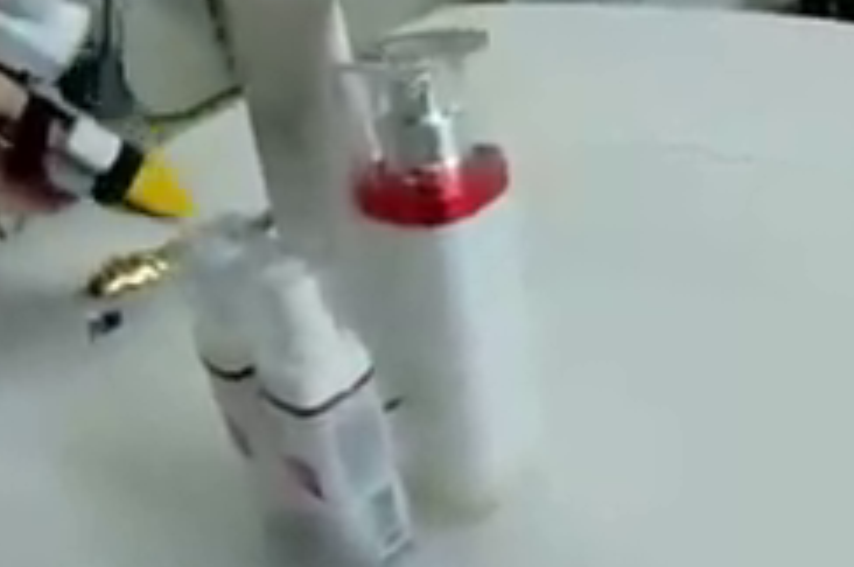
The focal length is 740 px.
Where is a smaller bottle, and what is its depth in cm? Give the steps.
Location: (341, 495)
Endpoints: (268, 428), (381, 401)
Apparent span = sqrt((381 - 268)^2 + (428 - 401)^2) = 116 px
Actual span: about 3.5 cm
Distance from the camera = focal length * actual span / apparent span = 740 * 3.5 / 116 = 22.3 cm
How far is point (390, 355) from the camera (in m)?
0.24
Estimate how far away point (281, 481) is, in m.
0.24
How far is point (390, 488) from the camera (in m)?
0.24
